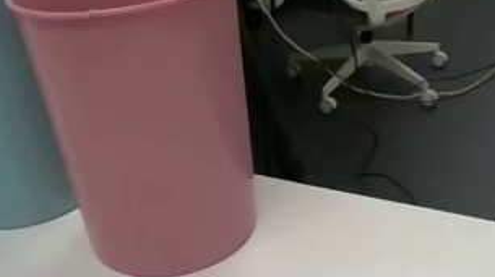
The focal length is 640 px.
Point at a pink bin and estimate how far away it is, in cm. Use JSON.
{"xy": [142, 85], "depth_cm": 41.9}
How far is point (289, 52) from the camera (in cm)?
311.7
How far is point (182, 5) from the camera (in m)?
0.40
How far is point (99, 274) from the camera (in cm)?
52.1
